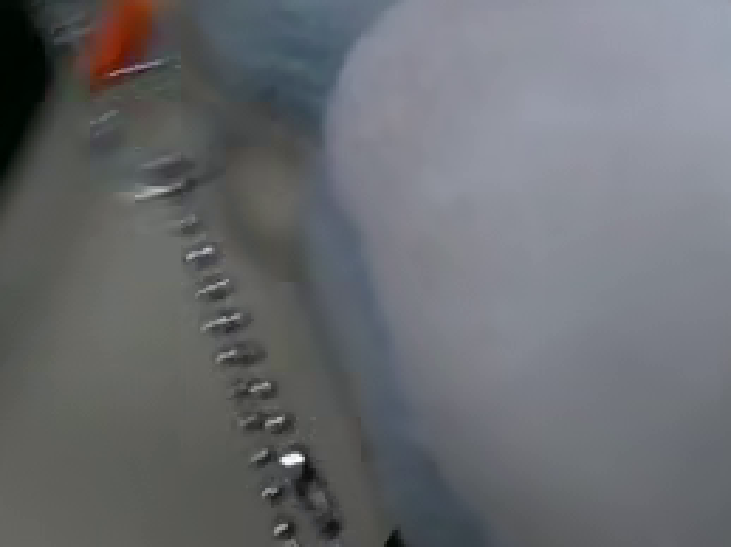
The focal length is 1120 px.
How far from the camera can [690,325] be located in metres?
0.061

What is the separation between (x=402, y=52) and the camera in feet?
0.247

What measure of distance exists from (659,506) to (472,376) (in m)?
0.013

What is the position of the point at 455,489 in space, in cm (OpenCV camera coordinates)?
(0.5, 1.2, 6.4)

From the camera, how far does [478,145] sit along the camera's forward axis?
67 millimetres

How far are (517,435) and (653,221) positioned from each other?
1.5 centimetres

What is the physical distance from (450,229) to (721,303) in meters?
0.016

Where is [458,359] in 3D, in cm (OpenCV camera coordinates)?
(0.5, 0.5, 6.5)

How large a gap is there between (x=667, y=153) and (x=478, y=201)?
11 millimetres

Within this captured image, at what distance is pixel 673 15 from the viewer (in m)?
0.077

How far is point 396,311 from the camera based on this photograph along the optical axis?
0.222ft

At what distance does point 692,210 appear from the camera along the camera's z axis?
62 mm

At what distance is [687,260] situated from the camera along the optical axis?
0.062 m

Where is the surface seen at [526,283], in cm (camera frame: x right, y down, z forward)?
(0.9, 0.1, 6.4)

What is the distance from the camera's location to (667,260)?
0.207 feet

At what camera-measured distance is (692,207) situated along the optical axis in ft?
0.204

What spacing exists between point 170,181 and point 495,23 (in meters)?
0.042
